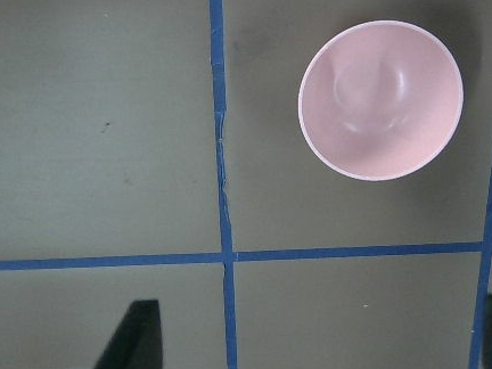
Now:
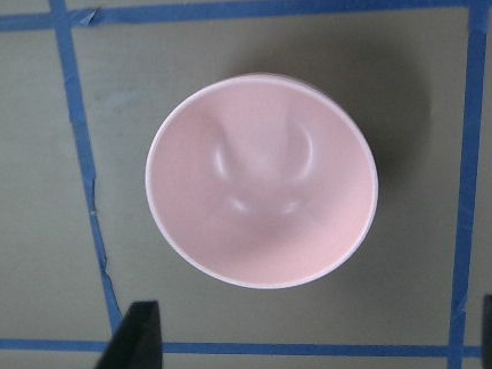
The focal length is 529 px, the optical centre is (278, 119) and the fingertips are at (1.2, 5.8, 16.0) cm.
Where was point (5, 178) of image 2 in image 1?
[149, 111]
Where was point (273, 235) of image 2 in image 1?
[371, 147]
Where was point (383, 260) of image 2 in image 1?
[440, 173]
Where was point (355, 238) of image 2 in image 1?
[440, 144]
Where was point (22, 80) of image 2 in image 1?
[176, 31]
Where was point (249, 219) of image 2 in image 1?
[352, 137]
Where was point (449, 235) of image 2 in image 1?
[488, 152]
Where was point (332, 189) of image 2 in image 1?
[416, 113]
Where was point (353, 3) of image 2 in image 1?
out of view
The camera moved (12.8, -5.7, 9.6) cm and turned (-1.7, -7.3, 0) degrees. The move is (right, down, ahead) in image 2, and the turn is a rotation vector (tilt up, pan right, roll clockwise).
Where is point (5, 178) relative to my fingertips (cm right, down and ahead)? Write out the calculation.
Match in image 1: (149, 111)
Lens distortion: small
Corrected for the turn = (149, 111) rotated by (1.7, 7.3, 0) degrees = (219, 96)
Shift in x = 219 - 5 = 214 px
Pixels from centre = 219 - 278 = -59 px
Depth = (focal length × move right - pixels from centre × move ahead) / shift = (529 × 12.8 - (-59) × 9.6) / 214 = (6771.2 - (-566.4)) / 214 = 7337.6 / 214 = 34.3 cm
Right of the camera = (x - centre x) × depth / focal length = (5 - 278) × 34.3 / 529 = -17.7 cm
Down from the camera = (y - centre y) × depth / focal length = (178 - 119) × 34.3 / 529 = 3.8 cm
Offset = (right, down, depth) - fingertips = (-17.7, 3.8, 34.3) - (1.2, 5.8, 16.0) = (-18.9, -2.0, 18.3) cm
Between the fingers? no
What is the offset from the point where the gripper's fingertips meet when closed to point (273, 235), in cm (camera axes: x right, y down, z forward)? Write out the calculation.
Match in image 1: (371, 147)
Lens distortion: small
Corrected for the turn = (371, 147) rotated by (1.7, 7.3, 0) degrees = (442, 132)
Shift in x = 442 - 273 = 169 px
Pixels from centre = 442 - 278 = 164 px
Depth = (focal length × move right - pixels from centre × move ahead) / shift = (529 × 12.8 - 164 × 9.6) / 169 = (6771.2 - 1574.4) / 169 = 5196.8 / 169 = 30.8 cm
Right of the camera = (x - centre x) × depth / focal length = (273 - 278) × 30.8 / 529 = -0.3 cm
Down from the camera = (y - centre y) × depth / focal length = (235 - 119) × 30.8 / 529 = 6.8 cm
Offset = (right, down, depth) - fingertips = (-0.3, 6.8, 30.8) - (1.2, 5.8, 16.0) = (-1.5, 1.0, 14.8) cm
Between the fingers? no
